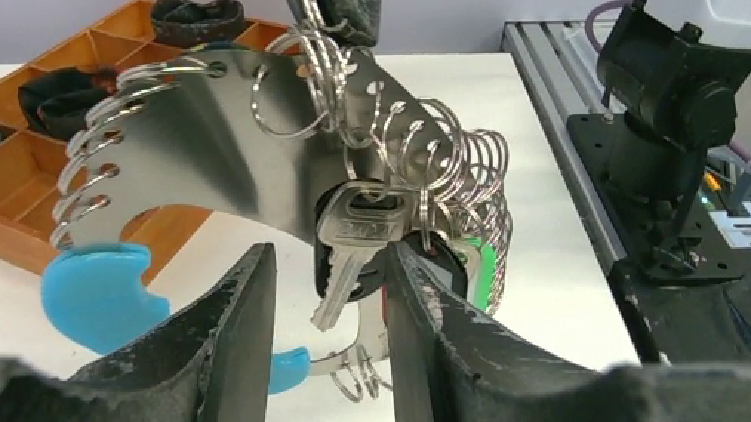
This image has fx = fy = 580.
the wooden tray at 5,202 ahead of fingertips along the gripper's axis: 8 inches
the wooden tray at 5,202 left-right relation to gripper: left
